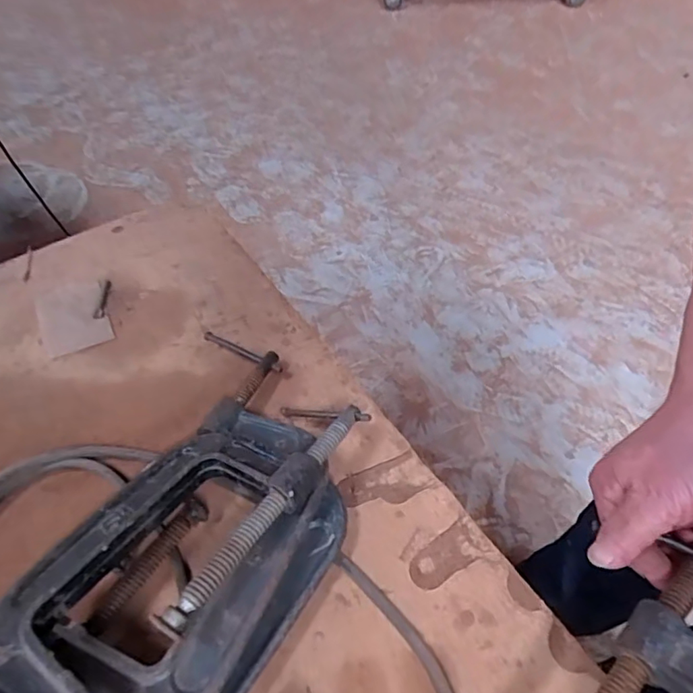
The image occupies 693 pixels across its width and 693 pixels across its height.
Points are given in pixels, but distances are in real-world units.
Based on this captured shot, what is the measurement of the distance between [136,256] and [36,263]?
0.339ft

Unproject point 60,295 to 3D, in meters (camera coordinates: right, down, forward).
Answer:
(-0.283, -0.050, 0.518)

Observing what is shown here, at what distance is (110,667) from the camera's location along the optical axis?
0.28 metres

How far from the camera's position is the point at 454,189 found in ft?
6.14

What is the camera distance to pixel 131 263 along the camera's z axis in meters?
0.55

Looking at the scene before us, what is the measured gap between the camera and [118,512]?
13.27 inches

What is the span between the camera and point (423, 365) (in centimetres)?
139.1

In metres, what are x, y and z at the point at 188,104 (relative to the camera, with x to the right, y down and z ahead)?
(-0.657, -1.004, 2.174)

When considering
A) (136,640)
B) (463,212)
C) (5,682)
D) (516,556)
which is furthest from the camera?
(463,212)

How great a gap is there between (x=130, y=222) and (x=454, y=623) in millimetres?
515

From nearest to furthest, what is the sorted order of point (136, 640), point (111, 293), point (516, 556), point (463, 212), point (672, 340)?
1. point (136, 640)
2. point (111, 293)
3. point (516, 556)
4. point (672, 340)
5. point (463, 212)

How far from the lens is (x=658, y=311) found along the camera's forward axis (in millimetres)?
1511

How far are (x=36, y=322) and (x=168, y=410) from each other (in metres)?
0.17

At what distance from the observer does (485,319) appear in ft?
4.91

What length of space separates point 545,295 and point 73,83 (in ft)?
6.74

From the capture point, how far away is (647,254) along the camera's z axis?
1641 millimetres

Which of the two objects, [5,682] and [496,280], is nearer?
[5,682]

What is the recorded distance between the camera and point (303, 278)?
158.9cm

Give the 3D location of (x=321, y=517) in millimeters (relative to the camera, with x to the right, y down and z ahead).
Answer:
(-18, 119, 363)

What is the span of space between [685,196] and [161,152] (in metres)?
1.90

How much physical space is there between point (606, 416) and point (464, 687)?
1136mm

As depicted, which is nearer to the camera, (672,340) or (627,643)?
(627,643)

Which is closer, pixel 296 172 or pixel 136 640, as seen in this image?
pixel 136 640
